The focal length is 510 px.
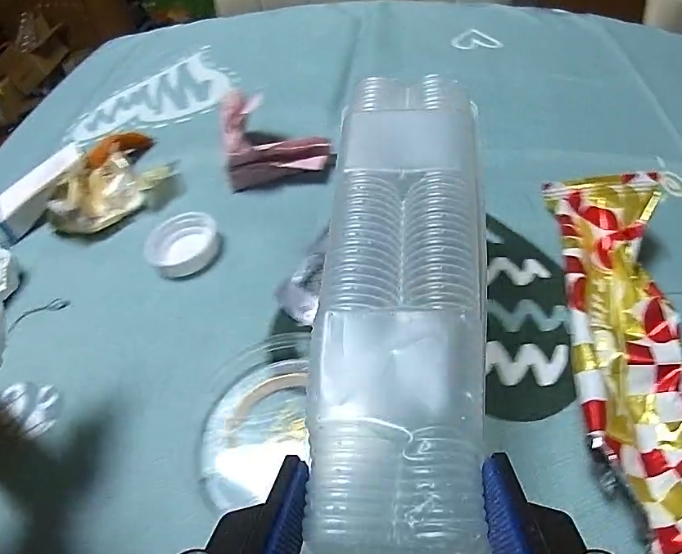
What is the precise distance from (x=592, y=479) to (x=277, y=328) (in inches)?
5.96

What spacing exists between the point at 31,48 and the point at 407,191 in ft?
7.749

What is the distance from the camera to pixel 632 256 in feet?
0.685

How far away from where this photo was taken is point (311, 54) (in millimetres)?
424

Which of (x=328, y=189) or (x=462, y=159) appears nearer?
(x=462, y=159)

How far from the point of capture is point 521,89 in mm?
348

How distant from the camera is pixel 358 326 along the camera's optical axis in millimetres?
126

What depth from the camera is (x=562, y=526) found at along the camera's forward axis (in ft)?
0.256

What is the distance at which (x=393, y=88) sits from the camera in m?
0.176

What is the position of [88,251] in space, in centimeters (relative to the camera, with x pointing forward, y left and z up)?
(29.4, 16.1, 2.1)

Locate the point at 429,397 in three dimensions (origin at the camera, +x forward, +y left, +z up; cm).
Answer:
(11.4, -2.0, -2.8)

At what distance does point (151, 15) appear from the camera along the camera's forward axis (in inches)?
88.88

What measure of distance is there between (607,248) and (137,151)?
1.077 feet

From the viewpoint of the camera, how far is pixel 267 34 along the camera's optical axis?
477 mm

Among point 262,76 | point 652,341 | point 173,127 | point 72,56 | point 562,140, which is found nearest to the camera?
point 652,341

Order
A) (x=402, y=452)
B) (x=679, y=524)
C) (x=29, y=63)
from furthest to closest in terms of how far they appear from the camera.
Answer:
(x=29, y=63)
(x=679, y=524)
(x=402, y=452)

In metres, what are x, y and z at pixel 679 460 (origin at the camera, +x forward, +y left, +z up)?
(0.150, -0.128, -0.066)

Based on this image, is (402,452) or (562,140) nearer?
(402,452)

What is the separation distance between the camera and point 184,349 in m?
0.232

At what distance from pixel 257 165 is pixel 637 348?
0.737 feet

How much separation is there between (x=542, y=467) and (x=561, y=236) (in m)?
0.109

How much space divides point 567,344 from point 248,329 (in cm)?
14.6
